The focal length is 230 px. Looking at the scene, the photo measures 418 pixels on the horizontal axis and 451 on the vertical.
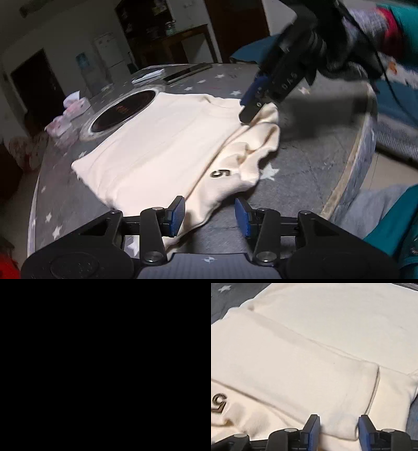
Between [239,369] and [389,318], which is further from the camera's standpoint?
[389,318]

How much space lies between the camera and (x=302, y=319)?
0.286 m

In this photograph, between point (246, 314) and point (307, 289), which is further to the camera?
point (307, 289)

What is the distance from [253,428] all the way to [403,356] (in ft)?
0.543

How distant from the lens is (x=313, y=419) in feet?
0.418

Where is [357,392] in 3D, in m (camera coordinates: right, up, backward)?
(0.036, -0.021, -0.189)

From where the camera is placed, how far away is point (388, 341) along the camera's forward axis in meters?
0.249

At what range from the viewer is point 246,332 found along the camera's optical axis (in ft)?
0.817

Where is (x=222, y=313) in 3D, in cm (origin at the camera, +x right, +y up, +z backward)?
(-14.0, 7.9, -32.2)

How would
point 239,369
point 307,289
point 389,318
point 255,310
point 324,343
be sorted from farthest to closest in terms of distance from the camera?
point 307,289 > point 255,310 > point 389,318 > point 324,343 > point 239,369

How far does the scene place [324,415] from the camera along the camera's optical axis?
17.6 centimetres

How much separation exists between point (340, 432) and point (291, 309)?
19.4cm

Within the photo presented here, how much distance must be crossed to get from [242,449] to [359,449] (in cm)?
10.2

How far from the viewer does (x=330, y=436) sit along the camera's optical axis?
0.542 ft

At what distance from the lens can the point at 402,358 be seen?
0.228 meters

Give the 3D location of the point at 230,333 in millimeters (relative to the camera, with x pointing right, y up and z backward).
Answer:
(-97, 38, -251)

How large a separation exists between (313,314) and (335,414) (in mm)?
158

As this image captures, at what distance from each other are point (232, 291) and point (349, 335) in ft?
0.782

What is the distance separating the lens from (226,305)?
0.339m

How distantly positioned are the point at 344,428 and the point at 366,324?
15.0 cm

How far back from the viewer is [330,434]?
0.165 m

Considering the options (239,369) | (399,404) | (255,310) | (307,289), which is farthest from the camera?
(307,289)

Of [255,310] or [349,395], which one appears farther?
[255,310]
